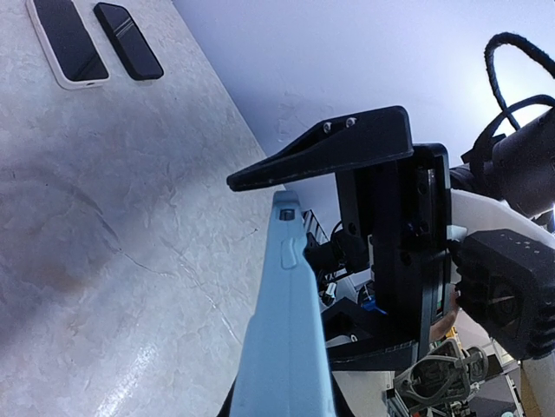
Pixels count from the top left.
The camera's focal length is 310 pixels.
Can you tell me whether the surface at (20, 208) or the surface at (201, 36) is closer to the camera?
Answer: The surface at (20, 208)
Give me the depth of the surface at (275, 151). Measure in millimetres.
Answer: 768 millimeters
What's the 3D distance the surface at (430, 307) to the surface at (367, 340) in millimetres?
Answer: 38 millimeters
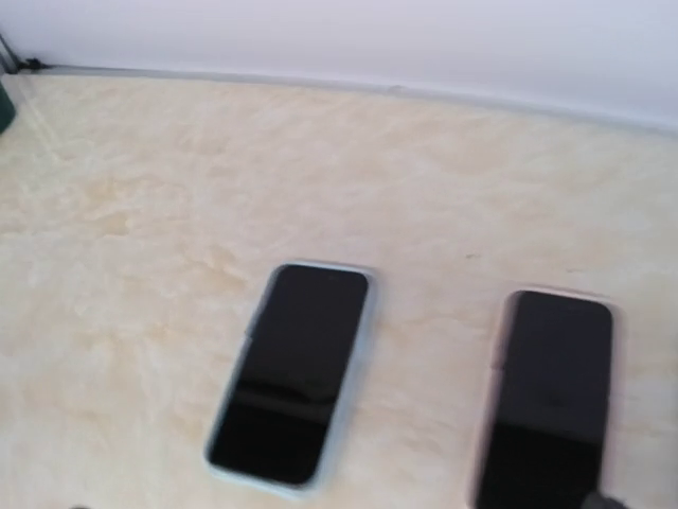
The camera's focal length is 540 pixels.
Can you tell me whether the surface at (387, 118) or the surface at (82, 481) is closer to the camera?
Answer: The surface at (82, 481)
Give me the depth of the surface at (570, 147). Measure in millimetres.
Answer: 415 millimeters
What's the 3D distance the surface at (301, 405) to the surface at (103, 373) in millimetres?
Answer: 145 millimeters
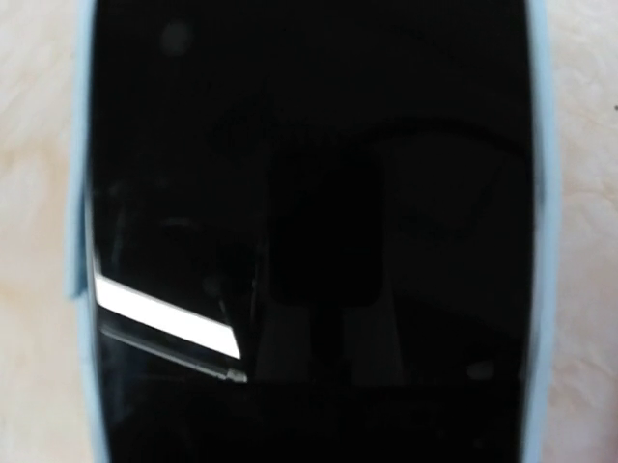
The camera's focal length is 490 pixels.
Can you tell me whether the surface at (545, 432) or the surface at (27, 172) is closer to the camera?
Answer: The surface at (545, 432)
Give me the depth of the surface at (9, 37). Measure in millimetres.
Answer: 211 millimeters
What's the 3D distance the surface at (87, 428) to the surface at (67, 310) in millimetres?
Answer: 44 millimeters
